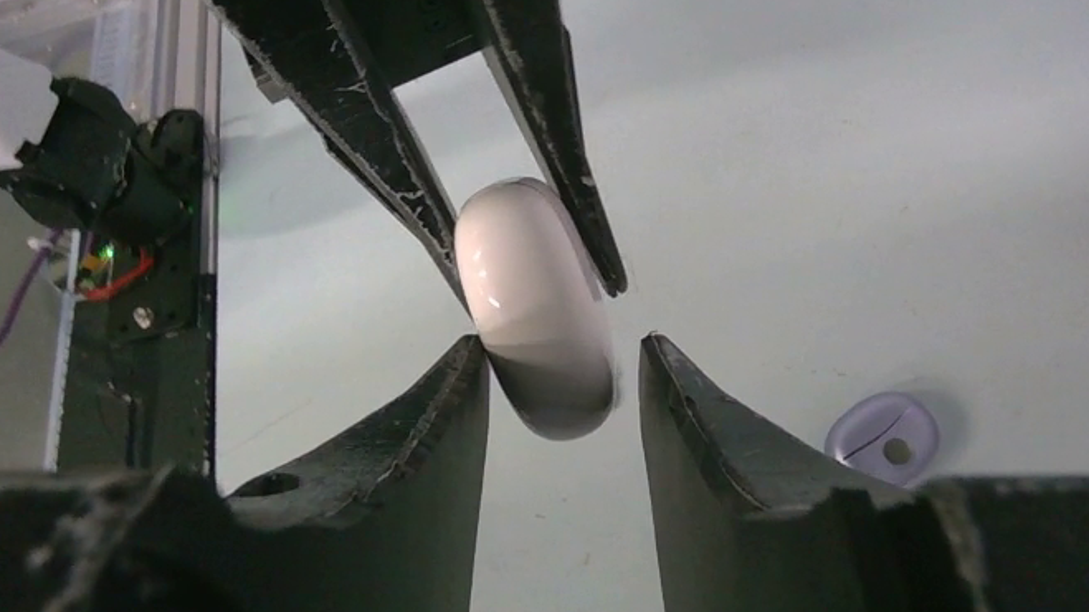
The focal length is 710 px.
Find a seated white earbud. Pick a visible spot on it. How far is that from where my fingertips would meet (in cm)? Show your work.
Where the fingertips would meet: pixel (566, 348), depth: about 14.9 cm
Seated white earbud: pixel (531, 288), depth: about 12.7 cm
Forward = object depth - fingertip depth = 12.7 - 14.9 = -2.2 cm
Right of the fingertips: about -0.6 cm
Down from the fingertips: about -1.3 cm
Distance = sqrt(forward^2 + right^2 + down^2) = sqrt((-2.2)^2 + (-0.6)^2 + (-1.3)^2) = 2.6 cm
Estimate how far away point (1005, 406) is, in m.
0.410
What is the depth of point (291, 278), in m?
0.532
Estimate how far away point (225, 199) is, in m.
0.571
